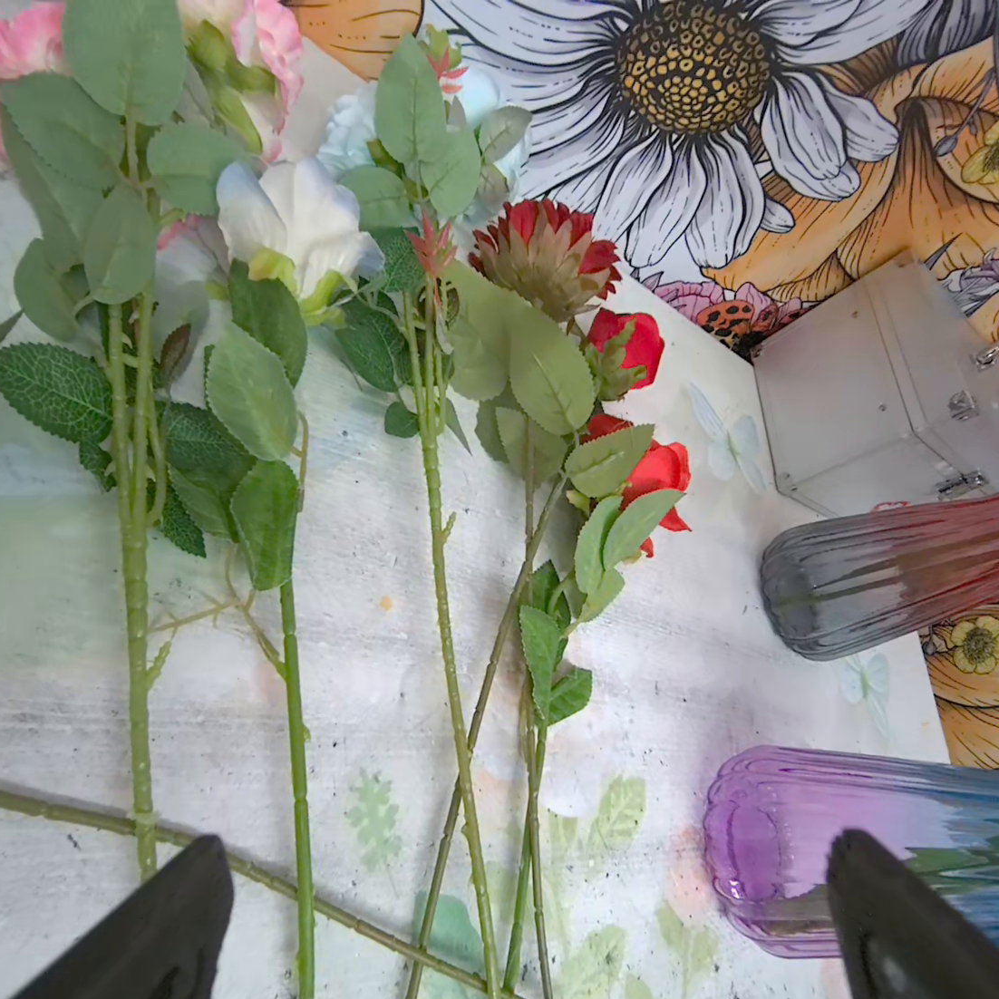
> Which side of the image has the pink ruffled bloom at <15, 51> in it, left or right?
left
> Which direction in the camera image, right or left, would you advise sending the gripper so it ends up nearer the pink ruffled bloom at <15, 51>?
left
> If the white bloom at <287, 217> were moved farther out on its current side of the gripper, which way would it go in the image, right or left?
left
